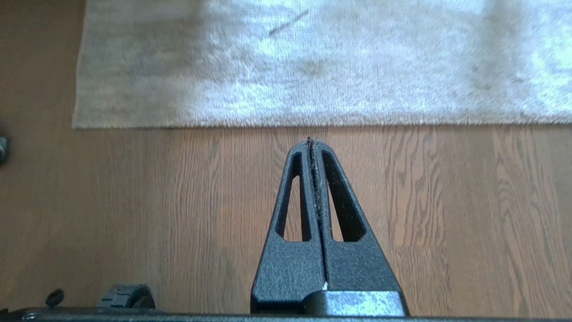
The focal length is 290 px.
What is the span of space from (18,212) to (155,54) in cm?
47.9

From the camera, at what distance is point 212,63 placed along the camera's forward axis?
689mm

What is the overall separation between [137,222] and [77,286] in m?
0.182

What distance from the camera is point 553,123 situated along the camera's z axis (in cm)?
65.4

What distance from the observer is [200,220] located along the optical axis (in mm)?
640

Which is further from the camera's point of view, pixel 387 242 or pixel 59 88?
pixel 59 88

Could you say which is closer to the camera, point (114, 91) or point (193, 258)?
point (193, 258)

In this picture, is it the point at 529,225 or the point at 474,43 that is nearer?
the point at 529,225

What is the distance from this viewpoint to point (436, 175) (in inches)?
25.12

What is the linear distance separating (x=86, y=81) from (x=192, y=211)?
41.2 cm

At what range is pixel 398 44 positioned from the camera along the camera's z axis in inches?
26.99

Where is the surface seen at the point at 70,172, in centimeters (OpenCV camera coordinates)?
(-50.4, 2.1, 66.8)

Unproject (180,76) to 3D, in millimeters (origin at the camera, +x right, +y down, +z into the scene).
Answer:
(-253, -209, 685)

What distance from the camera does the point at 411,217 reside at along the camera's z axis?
2.039ft

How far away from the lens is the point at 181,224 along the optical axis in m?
0.640

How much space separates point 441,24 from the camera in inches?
27.22

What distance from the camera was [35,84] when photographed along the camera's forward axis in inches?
27.58

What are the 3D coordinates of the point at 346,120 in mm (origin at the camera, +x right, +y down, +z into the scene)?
(137, -98, 659)

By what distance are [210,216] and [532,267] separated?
69.8 cm

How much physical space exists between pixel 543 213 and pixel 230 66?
2.555ft

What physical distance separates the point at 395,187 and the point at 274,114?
318mm
